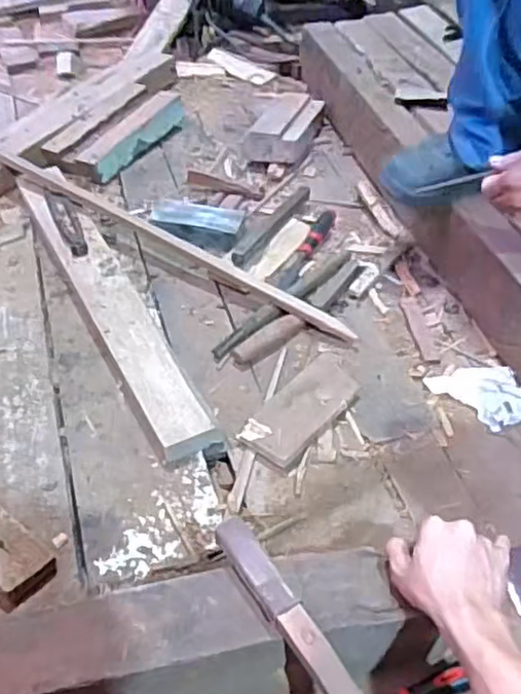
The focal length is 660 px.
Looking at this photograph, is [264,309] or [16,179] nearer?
[264,309]

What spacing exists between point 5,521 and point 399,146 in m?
1.001

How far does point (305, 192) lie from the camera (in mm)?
1332

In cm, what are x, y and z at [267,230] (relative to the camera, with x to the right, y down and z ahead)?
(1.3, -20.7, 125.4)

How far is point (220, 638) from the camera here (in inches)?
21.73

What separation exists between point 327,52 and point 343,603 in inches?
53.72

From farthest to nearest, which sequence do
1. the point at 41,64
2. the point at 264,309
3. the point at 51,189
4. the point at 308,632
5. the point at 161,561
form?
the point at 41,64, the point at 51,189, the point at 264,309, the point at 161,561, the point at 308,632

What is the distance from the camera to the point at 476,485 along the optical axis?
2.777 feet

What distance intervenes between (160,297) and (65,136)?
21.50 inches

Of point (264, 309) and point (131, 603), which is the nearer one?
point (131, 603)

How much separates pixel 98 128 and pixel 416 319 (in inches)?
33.04

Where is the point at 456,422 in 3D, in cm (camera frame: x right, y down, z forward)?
(27.5, 10.7, 92.2)

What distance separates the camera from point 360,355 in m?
1.031

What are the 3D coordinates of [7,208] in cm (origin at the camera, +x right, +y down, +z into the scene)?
(-50.0, -26.7, 134.8)

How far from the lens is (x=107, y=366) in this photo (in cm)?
103.0

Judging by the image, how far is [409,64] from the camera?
5.201 ft

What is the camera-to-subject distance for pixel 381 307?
112.2 cm

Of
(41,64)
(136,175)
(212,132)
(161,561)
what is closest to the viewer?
(161,561)

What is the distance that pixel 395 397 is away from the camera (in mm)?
963

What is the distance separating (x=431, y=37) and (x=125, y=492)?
1.354 m

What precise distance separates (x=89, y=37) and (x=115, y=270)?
3.471 ft

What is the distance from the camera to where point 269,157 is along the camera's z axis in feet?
4.707
